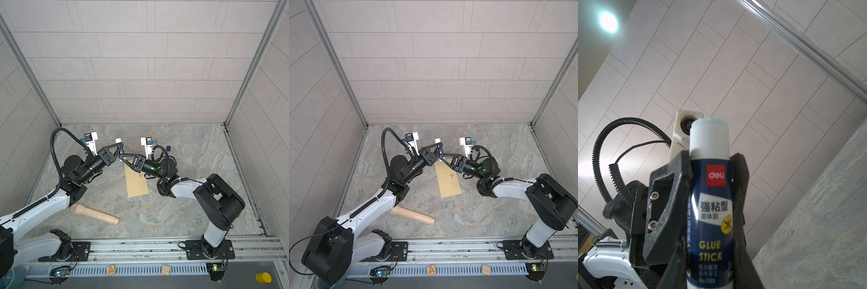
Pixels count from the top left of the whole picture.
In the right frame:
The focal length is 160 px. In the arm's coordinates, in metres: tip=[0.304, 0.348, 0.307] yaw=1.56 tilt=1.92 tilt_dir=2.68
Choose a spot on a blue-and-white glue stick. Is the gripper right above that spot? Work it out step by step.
Blue-and-white glue stick: pixel (710, 200)
Going straight down, the gripper lands at: (709, 248)
Error right in the picture ≈ 0.023 m
Error up in the picture ≈ -0.023 m (as if seen from straight overhead; perspective puts the point's pixel above the landing spot)
Picture right, in the arm's axes = (cos(yaw), sin(yaw)) = (cos(1.56), sin(1.56)) = (0.011, 1.000)
Picture up, in the arm's axes = (-sin(yaw), cos(yaw)) = (-1.000, 0.011)
Move = error right · picture right + error up · picture up = 0.023 · (0.011, 1.000) + (-0.023) · (-1.000, 0.011) = (0.023, 0.023) m
New position = tip + move = (0.304, 0.348) + (0.023, 0.023) = (0.327, 0.371) m
Length of the move = √(0.023² + 0.023²) = 0.033 m
Lined up (within 0.02 m)? 0.033 ≥ 0.02, so no
